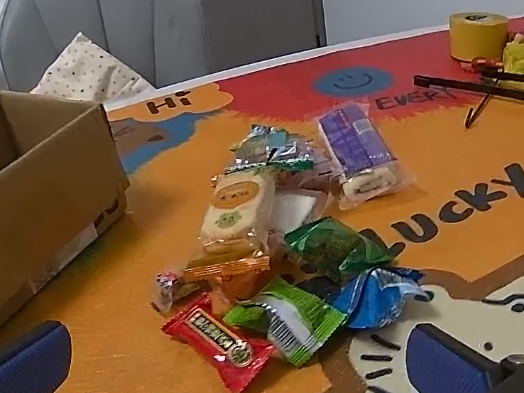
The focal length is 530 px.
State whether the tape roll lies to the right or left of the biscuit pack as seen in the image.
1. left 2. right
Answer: 2
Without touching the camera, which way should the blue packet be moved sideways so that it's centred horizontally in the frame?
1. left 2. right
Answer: 1
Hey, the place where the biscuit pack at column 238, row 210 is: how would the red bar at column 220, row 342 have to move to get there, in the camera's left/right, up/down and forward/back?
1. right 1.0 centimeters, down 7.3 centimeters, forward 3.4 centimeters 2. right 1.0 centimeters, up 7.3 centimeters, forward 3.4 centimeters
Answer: 2
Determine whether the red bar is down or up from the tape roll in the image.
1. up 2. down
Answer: 2
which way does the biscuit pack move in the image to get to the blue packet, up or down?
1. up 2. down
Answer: 2
